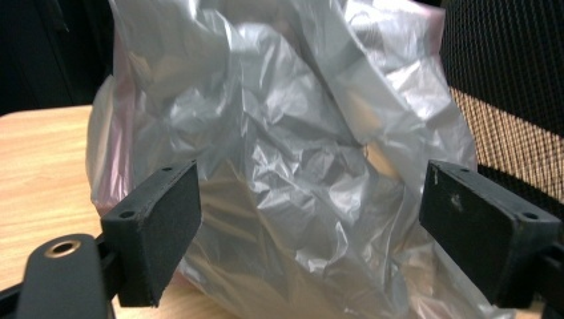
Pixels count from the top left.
Compute the depth of pixel (92, 63) in camera coordinates. Roughly is fine. About 1.76 m.
Between pixel (52, 63) and pixel (488, 125), which is further from where the shot was taken? Pixel (52, 63).
I need to know if pixel (84, 223) is closer than 0.5 m to the camera. (yes/no) Yes.
Give the depth of pixel (80, 218) relative to the camera. Roughly is fine. About 0.27 m.
Let me check the distance from pixel (40, 27) to pixel (488, 125). Roughly is fine. About 1.48 m.
